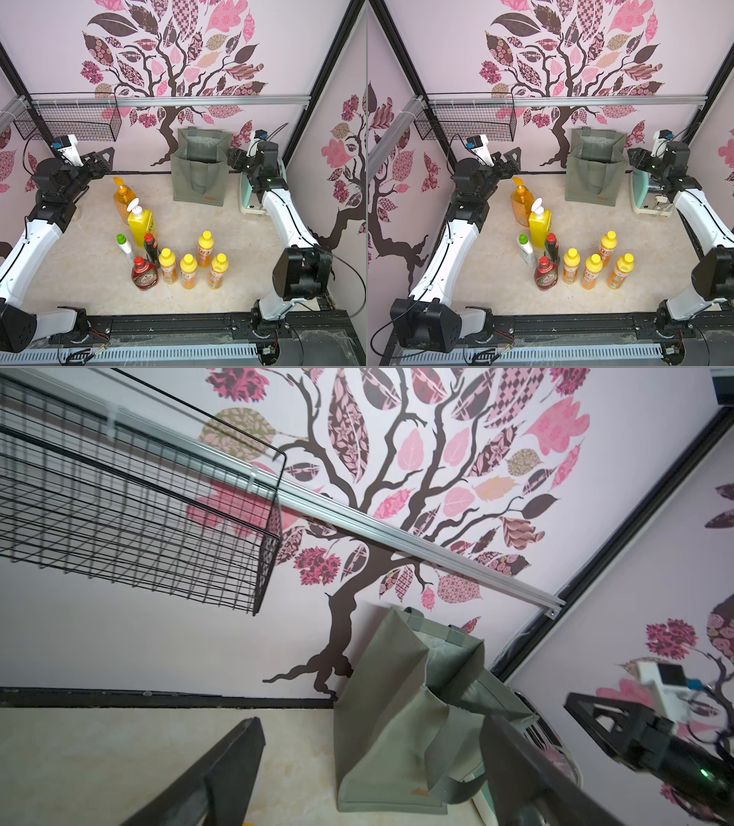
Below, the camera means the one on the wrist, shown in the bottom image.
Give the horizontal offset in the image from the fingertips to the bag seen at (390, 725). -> right: 31 millimeters
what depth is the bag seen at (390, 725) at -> 403 millimeters
